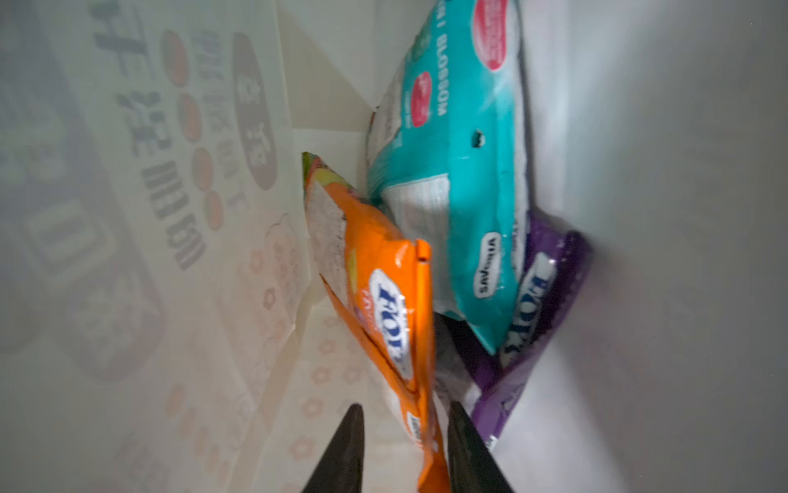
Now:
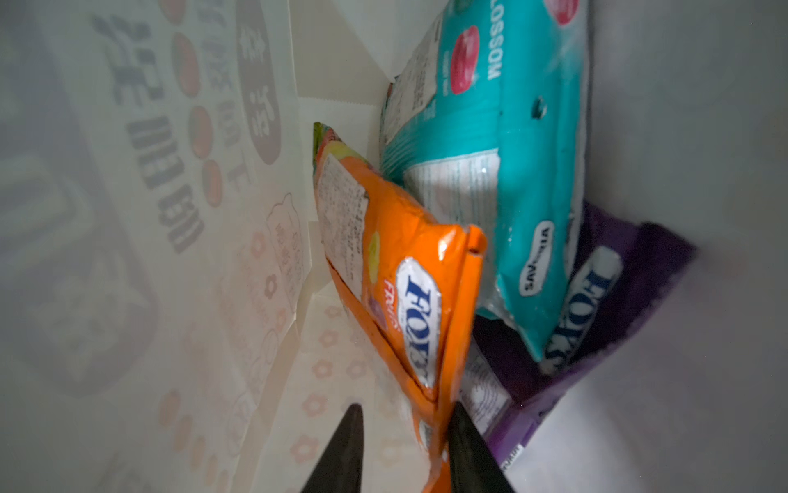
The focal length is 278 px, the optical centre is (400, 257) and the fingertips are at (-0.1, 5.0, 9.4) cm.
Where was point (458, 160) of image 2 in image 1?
[420, 183]
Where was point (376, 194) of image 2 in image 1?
[352, 216]
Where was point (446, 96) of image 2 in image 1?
[409, 129]
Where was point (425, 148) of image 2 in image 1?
[395, 173]
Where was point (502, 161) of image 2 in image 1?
[451, 184]
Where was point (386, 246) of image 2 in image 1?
[361, 260]
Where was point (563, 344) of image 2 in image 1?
[516, 339]
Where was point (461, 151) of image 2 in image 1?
[422, 175]
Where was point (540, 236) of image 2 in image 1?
[488, 246]
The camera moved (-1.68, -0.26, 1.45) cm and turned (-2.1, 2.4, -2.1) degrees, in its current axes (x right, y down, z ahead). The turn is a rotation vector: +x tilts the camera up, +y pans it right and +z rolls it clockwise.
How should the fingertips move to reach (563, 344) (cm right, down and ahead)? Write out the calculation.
Same point in image 1: (516, 339)
Lens distortion: small
Without the rotation = (516, 339) rotated by (2.1, -2.4, 2.1) degrees = (499, 331)
Parallax in x = 499 - 563 = -64 px
Pixels from centre = 499 - 400 = 99 px
Depth = (focal length * move right - pixels from centre * move ahead) / parallax = (278 * (-1.68) - 99 * 1.45) / (-64) = (-467.04 - 143.55) / (-64) = -610.59 / (-64) = 9.5 cm
Right of the camera: about 5.6 cm
Down from the camera: about 2.8 cm
From the fingertips = (right, down, depth) - fingertips = (5.6, 2.8, 9.5) - (-0.1, 5.0, 9.4) = (5.7, -2.2, 0.1) cm
Is that point where the fingertips would close? no
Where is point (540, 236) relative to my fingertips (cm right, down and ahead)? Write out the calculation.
Same point in image 1: (488, 246)
Lens distortion: small
Without the rotation = (488, 246) rotated by (2.1, -2.4, 2.1) degrees = (476, 239)
Parallax in x = 476 - 540 = -64 px
Pixels from centre = 476 - 400 = 76 px
Depth = (focal length * move right - pixels from centre * move ahead) / parallax = (278 * (-1.68) - 76 * 1.45) / (-64) = (-467.04 - 110.2) / (-64) = -577.24 / (-64) = 9.0 cm
Right of the camera = (x - centre x) * depth / focal length = (540 - 400) * 9.0 / 278 = 4.5 cm
Down from the camera = (y - centre y) * depth / focal length = (236 - 257) * 9.0 / 278 = -0.7 cm
From the fingertips = (right, down, depth) - fingertips = (4.5, -0.7, 9.0) - (-0.1, 5.0, 9.4) = (4.6, -5.7, -0.4) cm
Is that point where the fingertips would close? no
